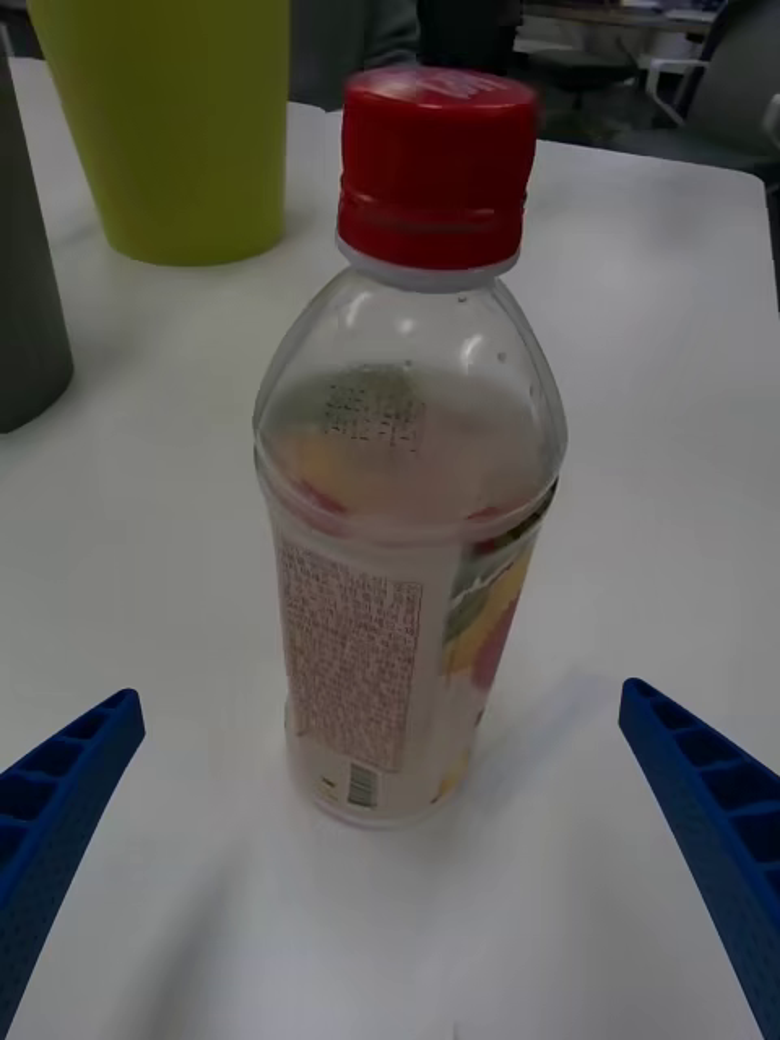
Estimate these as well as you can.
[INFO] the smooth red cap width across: 3.0 cm
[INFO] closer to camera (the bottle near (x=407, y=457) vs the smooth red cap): the smooth red cap
